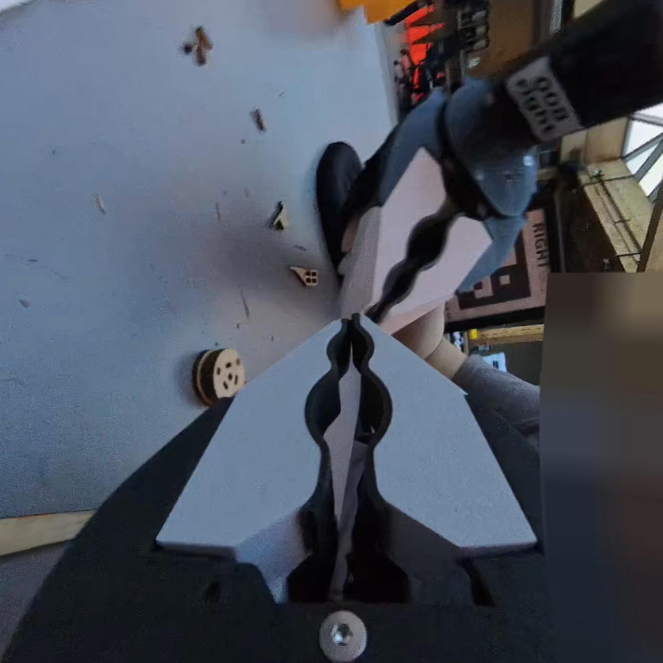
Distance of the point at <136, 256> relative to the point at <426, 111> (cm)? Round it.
roughly 15 centimeters
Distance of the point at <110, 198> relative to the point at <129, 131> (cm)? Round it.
roughly 3 centimeters
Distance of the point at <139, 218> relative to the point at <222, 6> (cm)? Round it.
roughly 15 centimeters
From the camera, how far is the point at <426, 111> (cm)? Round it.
Around 20 centimeters.
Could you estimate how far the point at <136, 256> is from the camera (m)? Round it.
0.15 meters or so.
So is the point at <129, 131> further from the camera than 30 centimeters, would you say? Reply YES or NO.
NO
